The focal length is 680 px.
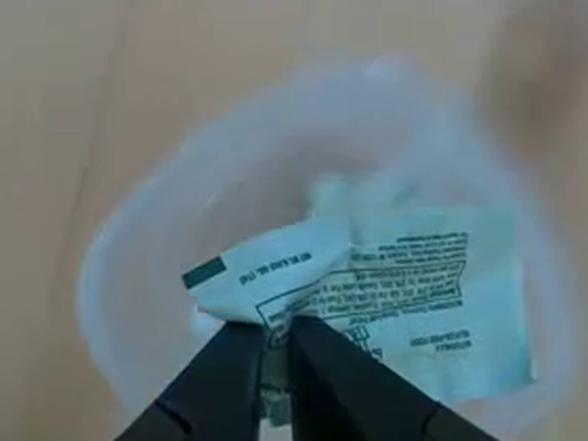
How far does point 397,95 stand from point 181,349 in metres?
0.09

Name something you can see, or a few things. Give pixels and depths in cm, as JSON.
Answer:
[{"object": "sachet", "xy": [276, 263], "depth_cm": 10.9}]

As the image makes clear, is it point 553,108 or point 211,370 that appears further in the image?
point 553,108

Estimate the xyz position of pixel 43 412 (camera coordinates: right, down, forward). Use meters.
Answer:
(-0.074, 0.057, 0.192)

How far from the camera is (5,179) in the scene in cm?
18.3

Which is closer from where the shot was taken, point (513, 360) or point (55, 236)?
point (513, 360)

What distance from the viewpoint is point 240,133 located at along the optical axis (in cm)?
18.6

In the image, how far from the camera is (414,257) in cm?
11.9

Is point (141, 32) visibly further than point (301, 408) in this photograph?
Yes

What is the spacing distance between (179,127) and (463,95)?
0.249 ft

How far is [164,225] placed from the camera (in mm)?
188

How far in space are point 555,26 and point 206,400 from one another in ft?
0.51

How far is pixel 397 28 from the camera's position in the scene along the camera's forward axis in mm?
185

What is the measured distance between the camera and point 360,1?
184mm

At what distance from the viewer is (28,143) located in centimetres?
18.2

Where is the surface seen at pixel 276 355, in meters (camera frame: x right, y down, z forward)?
(-0.003, 0.020, 0.100)

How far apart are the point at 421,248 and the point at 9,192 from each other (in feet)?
0.40

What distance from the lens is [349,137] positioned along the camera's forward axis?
0.617 ft
